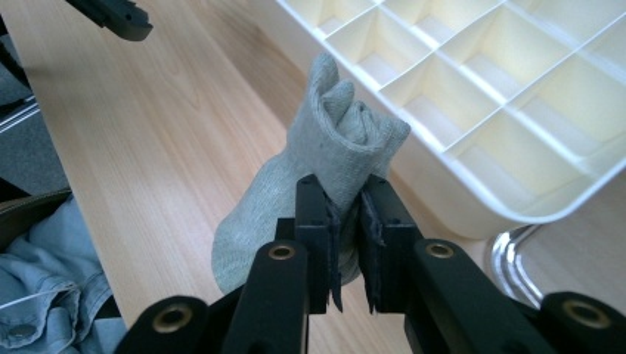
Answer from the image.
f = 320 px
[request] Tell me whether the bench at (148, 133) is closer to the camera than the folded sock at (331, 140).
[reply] no
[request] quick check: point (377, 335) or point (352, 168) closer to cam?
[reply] point (352, 168)
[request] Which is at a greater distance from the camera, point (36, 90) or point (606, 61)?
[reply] point (36, 90)
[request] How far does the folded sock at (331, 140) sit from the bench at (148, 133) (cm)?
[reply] 24.7
